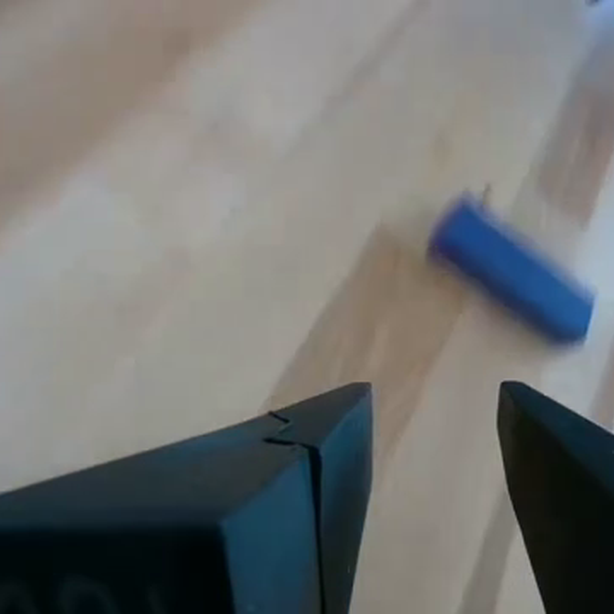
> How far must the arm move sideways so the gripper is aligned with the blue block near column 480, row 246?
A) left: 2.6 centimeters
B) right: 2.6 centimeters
B)
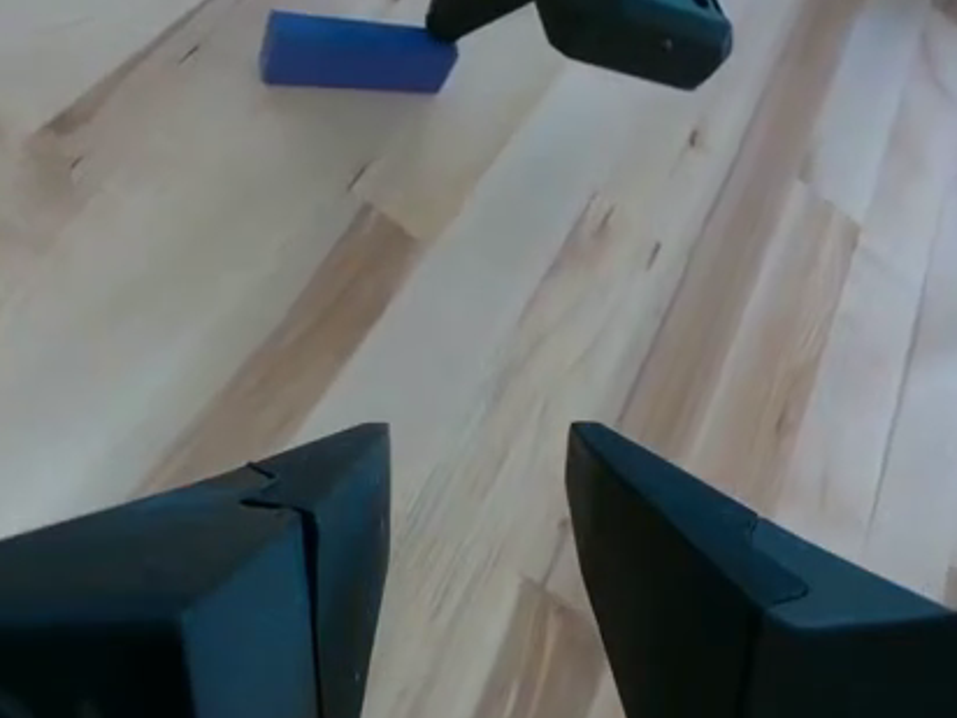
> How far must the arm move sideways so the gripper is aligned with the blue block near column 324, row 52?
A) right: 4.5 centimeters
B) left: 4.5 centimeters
B)
